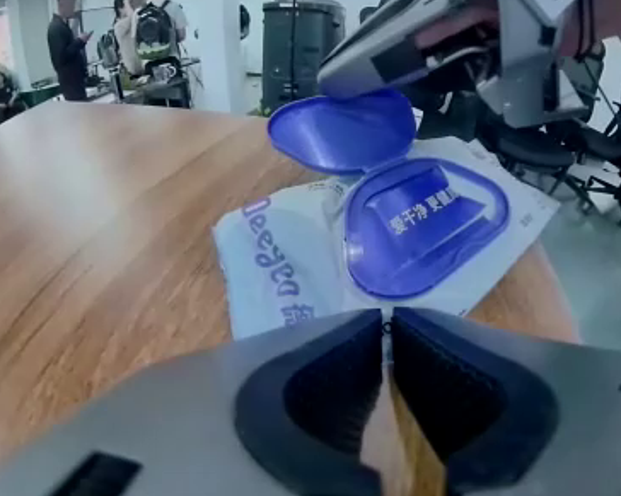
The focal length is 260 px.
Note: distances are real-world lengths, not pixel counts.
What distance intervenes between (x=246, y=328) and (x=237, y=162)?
154 mm

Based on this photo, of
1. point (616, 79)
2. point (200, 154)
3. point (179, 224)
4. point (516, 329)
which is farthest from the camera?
point (616, 79)

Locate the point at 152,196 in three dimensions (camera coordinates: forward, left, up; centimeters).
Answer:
(20.0, 12.7, 3.4)

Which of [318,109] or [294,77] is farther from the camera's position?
[294,77]

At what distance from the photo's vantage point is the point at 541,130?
45.34 inches

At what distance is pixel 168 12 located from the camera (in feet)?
5.55

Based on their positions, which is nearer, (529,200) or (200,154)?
(529,200)

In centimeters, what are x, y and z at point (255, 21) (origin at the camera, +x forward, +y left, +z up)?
(350.5, 124.4, 380.2)

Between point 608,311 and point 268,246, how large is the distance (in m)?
1.70

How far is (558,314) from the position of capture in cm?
10.6

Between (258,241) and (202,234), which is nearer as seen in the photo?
(258,241)

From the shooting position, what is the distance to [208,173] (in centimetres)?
22.2

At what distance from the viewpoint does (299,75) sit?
162.2 centimetres

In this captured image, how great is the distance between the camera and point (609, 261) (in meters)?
0.94

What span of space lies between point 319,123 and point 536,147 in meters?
1.50

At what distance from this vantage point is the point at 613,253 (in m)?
0.97

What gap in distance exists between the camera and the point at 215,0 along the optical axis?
1301 millimetres

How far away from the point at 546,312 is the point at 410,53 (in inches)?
6.44

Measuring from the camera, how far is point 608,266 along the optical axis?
3.054 feet

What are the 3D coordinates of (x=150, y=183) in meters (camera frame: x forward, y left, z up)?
(0.212, 0.138, 0.048)

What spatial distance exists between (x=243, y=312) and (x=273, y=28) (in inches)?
79.19

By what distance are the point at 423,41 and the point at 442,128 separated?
1.27 meters

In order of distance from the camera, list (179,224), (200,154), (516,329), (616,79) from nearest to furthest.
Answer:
(516,329), (179,224), (200,154), (616,79)
